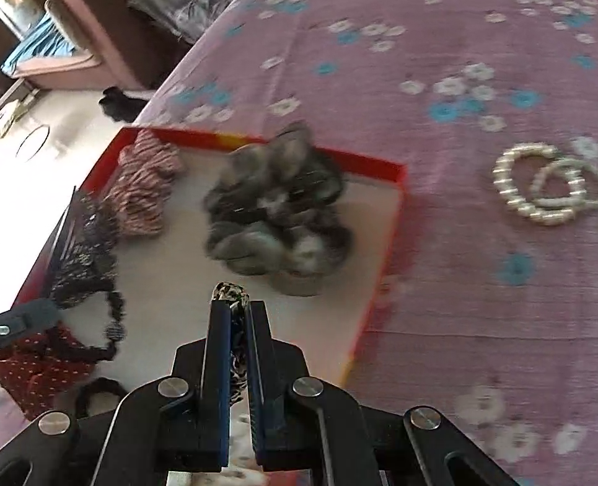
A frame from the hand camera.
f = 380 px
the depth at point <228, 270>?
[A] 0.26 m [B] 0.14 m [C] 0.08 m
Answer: A
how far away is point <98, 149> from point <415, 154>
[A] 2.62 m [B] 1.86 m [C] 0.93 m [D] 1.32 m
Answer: B
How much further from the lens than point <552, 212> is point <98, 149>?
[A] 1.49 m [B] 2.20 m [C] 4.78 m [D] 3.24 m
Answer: A
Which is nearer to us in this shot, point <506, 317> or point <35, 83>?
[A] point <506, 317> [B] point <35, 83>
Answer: A
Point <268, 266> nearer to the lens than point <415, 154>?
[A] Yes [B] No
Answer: A
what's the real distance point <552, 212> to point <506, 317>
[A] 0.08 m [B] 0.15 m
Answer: A
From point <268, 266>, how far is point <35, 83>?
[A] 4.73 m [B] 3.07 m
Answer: B
